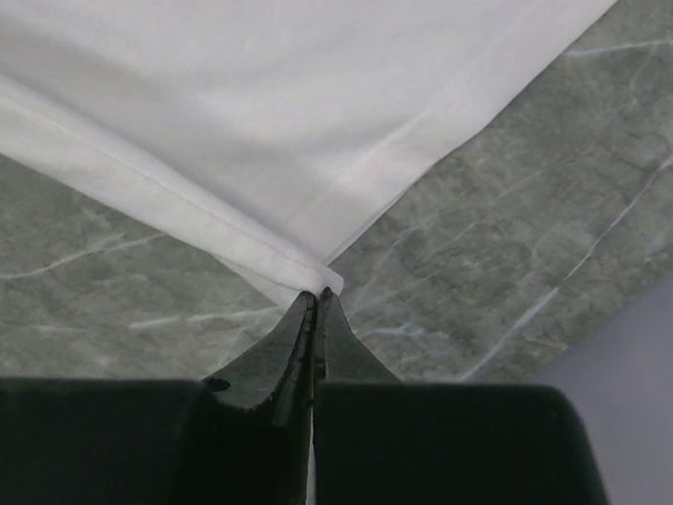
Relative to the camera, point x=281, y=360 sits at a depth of 3.5 inches.
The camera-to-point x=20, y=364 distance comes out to 9.0 inches.
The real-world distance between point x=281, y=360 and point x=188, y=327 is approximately 6.3 inches.
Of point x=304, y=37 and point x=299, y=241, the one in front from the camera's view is point x=304, y=37.
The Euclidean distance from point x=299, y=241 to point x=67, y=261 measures 4.3 inches.
